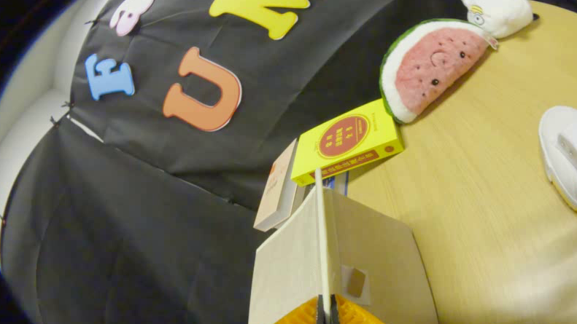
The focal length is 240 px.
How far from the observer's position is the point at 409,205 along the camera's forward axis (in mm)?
348

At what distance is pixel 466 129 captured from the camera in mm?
311

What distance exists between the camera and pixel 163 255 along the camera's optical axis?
79.7 cm

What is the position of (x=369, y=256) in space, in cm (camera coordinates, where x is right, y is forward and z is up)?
(7.7, 20.1, -10.5)

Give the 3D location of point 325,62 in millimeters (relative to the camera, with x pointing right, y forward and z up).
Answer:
(97, 660, 357)

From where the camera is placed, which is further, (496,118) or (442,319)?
(496,118)

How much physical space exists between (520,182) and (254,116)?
0.786 meters

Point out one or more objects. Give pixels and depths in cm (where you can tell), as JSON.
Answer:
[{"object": "yellow carton", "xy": [348, 140], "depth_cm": 50.7}, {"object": "small white plush", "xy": [499, 12]}, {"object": "watermelon-slice plush", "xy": [433, 68], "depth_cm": 34.8}, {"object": "wooden table", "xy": [481, 217], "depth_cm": 21.5}]

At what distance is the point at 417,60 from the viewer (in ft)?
1.168

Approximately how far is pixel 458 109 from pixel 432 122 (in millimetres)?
65

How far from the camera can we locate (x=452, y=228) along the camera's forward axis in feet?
0.810

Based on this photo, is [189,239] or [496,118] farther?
[189,239]

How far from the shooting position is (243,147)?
0.910 metres

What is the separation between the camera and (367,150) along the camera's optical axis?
1.497ft

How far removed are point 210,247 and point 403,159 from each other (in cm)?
84.9

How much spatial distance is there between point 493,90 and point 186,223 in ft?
3.648

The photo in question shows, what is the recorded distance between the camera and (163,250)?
0.809 m
